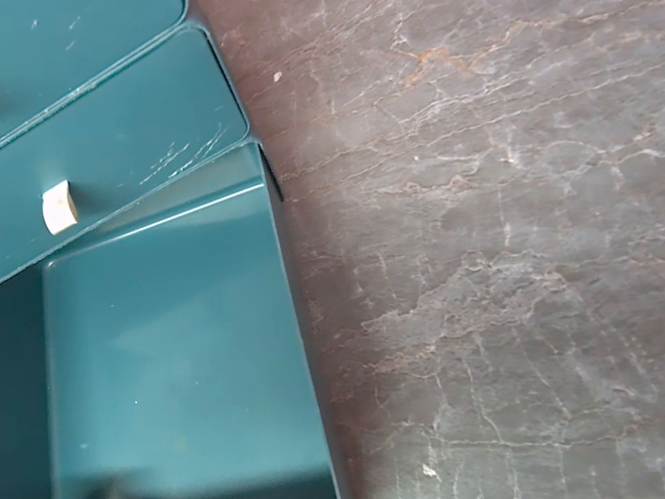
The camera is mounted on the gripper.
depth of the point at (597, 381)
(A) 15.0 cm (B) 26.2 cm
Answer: (B)
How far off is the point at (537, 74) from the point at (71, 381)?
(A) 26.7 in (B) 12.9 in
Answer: (B)
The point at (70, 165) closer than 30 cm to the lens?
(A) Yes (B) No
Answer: (A)
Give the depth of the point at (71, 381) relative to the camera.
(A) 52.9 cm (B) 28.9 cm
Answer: (B)
